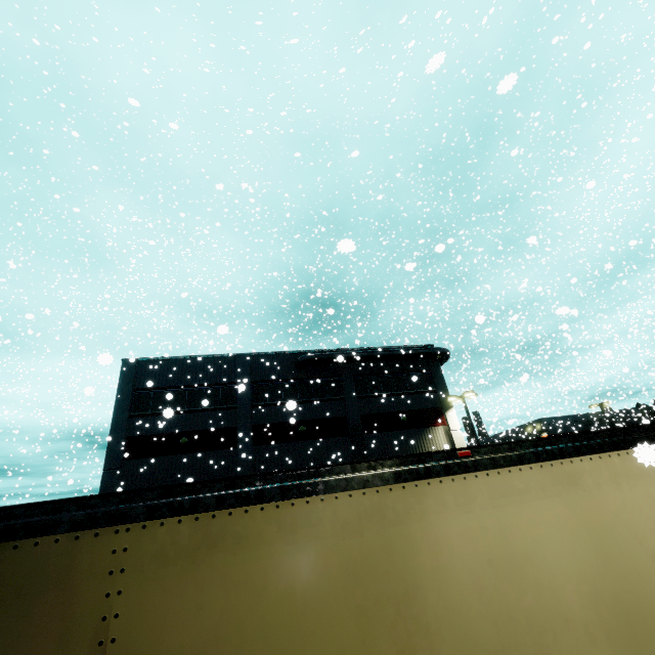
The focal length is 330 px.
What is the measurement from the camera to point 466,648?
2365mm

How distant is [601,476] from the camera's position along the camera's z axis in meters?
3.22

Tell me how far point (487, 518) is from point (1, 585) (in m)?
3.55

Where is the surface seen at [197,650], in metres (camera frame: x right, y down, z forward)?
(-0.84, 2.08, 2.11)

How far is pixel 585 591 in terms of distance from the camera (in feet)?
8.83

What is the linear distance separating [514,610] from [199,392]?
24.0 m

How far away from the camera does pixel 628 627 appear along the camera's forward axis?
262 cm

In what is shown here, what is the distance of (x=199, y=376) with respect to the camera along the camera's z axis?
79.8ft

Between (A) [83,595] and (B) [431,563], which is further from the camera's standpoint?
(B) [431,563]

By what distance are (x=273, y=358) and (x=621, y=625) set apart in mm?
24398

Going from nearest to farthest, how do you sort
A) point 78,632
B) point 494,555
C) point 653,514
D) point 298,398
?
point 78,632, point 494,555, point 653,514, point 298,398

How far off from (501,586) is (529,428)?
182ft

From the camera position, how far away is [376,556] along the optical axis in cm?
255

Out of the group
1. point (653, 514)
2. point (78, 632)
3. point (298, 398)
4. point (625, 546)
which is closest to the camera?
point (78, 632)

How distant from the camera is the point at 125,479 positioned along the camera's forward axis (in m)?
20.3

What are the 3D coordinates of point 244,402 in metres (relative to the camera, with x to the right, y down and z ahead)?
(-6.04, 5.45, 23.73)

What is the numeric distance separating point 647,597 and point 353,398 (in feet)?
75.1

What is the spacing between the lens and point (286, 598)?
232 cm

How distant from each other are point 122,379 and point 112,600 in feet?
80.9

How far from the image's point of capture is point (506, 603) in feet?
8.36

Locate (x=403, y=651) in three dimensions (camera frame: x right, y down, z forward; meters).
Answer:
(0.53, 2.27, 2.29)

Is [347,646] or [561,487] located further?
[561,487]
